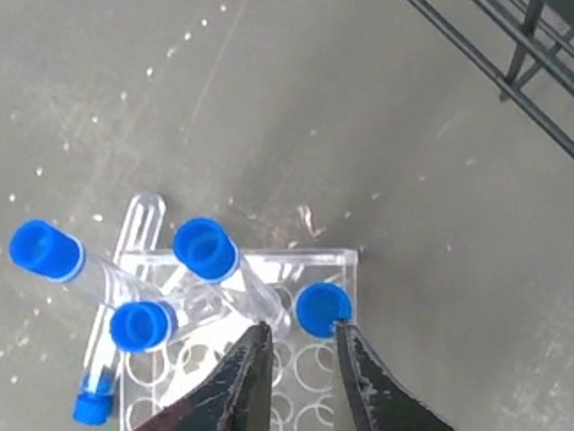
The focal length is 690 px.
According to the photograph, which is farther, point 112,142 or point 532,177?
point 112,142

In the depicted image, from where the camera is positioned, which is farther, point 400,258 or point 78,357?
point 78,357

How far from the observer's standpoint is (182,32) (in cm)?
26.6

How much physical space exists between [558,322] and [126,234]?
0.520 ft

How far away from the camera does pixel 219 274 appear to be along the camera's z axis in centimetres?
17.2

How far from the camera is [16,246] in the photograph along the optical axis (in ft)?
0.57

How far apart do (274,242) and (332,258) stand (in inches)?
1.03

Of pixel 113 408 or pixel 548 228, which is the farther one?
pixel 113 408

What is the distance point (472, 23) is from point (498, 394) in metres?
0.13

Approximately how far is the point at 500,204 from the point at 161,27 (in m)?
0.14

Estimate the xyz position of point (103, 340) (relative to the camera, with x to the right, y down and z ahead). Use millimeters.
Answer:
(-69, 47, 263)

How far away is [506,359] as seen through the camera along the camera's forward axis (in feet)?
0.77

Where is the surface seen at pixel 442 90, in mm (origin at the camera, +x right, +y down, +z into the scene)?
(55, -44, 244)

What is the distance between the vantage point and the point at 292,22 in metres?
0.26

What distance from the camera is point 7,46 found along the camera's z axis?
28.2 cm

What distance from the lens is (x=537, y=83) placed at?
237 millimetres

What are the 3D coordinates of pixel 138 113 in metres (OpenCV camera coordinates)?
(-0.056, -0.038, 0.268)

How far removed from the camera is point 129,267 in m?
0.26

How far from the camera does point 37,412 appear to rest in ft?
0.88

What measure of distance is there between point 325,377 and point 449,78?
11.2 centimetres

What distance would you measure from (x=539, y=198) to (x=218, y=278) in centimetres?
12.3
